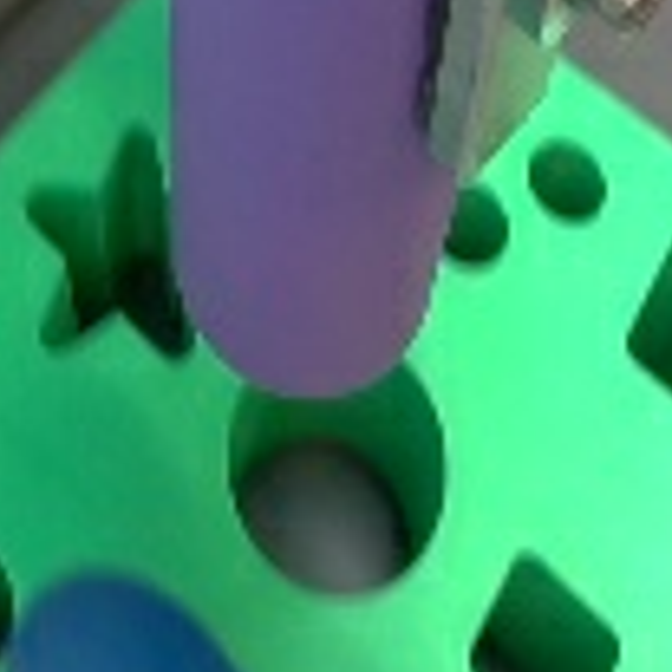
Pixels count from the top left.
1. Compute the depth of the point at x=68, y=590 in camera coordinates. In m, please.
0.175 metres.
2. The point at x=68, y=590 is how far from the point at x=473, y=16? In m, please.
0.098 metres.
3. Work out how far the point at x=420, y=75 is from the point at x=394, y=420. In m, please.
0.129 metres.
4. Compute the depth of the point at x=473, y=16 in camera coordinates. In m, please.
0.137 metres.
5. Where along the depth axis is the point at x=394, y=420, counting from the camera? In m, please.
0.279 metres.
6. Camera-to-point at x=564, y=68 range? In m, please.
0.300 metres.
